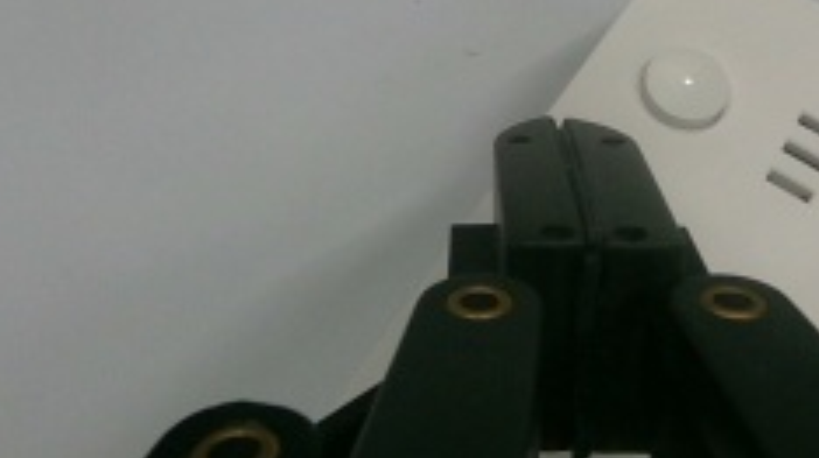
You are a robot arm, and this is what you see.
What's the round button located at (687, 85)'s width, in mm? 15mm.
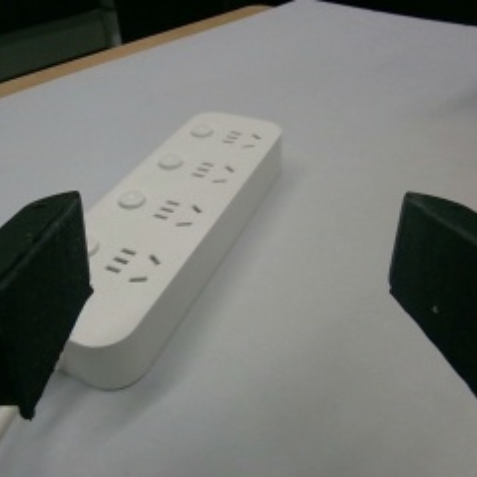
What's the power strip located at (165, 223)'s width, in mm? 75mm.
